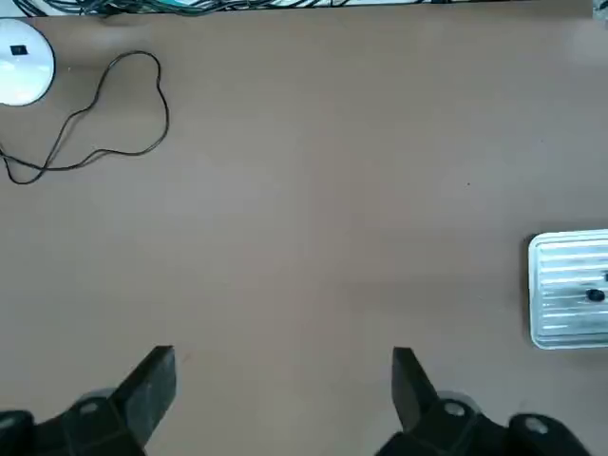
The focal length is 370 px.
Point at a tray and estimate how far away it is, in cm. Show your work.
Pixel: (560, 313)
Edges: (567, 231), (567, 349)
Size in the image = 349 − 231 = 118 px
Real size ≈ 20.1 cm
Distance = focal length × real size / size in the image = 370 × 20.1 / 118 = 63.0 cm
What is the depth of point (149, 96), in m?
0.635
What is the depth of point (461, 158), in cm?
62.3
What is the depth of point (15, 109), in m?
0.644
